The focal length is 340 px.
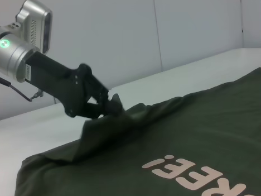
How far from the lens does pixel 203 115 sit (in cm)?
61.9

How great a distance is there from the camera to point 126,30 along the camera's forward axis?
3.248 ft

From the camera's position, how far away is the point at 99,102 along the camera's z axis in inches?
19.76

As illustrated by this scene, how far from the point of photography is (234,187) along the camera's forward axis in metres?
0.380

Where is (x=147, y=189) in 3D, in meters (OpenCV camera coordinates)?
(0.020, 0.107, 0.400)

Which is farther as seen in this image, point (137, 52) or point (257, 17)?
point (257, 17)

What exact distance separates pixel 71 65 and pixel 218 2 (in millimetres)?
569

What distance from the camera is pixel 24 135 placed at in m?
0.673

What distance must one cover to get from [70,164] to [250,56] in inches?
30.75

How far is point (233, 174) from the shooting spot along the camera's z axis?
0.407 metres

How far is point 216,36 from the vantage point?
1178 mm

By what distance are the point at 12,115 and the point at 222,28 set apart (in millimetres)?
761

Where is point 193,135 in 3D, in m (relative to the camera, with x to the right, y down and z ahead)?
(0.099, 0.059, 0.534)

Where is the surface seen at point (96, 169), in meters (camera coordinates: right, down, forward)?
(-0.047, 0.097, 0.461)

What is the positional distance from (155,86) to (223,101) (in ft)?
0.849

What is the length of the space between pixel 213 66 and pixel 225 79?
183mm

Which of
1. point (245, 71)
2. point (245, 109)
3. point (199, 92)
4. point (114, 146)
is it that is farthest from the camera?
point (245, 71)

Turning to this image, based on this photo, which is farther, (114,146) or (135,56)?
(135,56)

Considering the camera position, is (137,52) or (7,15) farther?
(137,52)

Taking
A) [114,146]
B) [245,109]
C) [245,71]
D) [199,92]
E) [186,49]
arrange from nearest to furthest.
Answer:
[114,146] → [245,109] → [199,92] → [245,71] → [186,49]

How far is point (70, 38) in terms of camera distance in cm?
90.1

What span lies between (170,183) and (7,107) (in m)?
0.560

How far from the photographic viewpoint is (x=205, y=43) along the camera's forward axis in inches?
45.70
